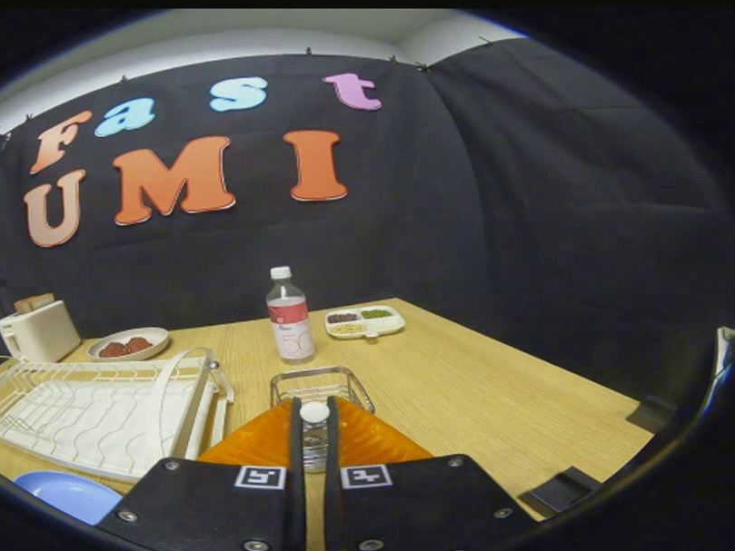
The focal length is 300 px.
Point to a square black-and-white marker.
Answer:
(259, 477)

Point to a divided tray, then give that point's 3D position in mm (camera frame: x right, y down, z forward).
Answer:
[361, 316], at (-12, 98, 622)

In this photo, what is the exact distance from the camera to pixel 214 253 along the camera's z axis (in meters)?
0.683

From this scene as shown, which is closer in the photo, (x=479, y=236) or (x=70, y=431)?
(x=70, y=431)

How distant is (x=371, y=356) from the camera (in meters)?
0.450

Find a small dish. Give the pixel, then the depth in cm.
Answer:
(129, 344), 47.8 cm

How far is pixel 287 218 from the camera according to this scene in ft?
2.413

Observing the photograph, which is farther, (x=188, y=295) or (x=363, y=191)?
(x=363, y=191)

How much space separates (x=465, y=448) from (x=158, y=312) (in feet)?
2.563

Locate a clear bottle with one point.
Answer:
(290, 319)

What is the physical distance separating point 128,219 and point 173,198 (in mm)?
144

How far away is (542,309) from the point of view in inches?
29.30

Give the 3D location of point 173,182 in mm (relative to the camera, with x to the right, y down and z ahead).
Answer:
(-486, -295, 622)

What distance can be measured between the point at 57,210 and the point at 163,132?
0.422 m

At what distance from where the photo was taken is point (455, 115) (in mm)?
840

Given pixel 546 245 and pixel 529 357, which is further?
pixel 546 245

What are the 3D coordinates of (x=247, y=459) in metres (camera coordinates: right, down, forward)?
(-0.035, 0.067, 0.071)

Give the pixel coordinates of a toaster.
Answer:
[38, 330]

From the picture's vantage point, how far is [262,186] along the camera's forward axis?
0.704 meters

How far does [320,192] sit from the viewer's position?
0.756 metres

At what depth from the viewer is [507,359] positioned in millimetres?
378

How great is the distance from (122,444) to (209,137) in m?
0.806

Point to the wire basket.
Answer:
(322,385)
